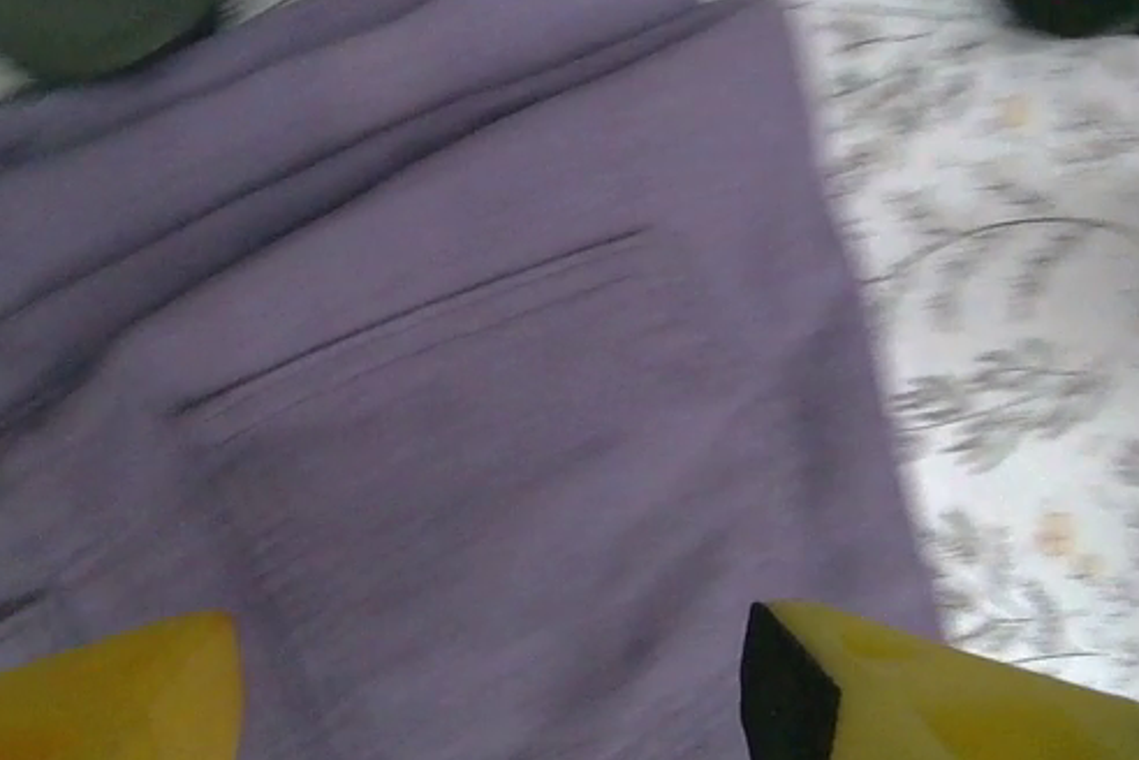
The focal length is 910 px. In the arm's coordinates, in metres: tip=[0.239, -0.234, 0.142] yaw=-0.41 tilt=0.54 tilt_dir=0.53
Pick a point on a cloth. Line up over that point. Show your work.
Cloth: at (427, 413)
Where the gripper would land: (334, 478)
Error right in the picture ≈ 0.019 m
Error up in the picture ≈ 0.013 m
Picture right, in the arm's axes = (cos(yaw), sin(yaw)) = (cos(-0.41), sin(-0.41)) = (0.917, -0.399)
Picture up, in the arm's axes = (-sin(yaw), cos(yaw)) = (0.399, 0.917)
Move = error right × picture right + error up × picture up = 0.019 × (0.917, -0.399) + 0.013 × (0.399, 0.917) = (0.023, 0.004) m
New position = tip + move = (0.239, -0.234) + (0.023, 0.004) = (0.262, -0.230) m
Distance to move = √(0.023² + 0.004²) = 0.023 m
Already lined up (within 0.02 m)? 0.023 ≥ 0.02, so no
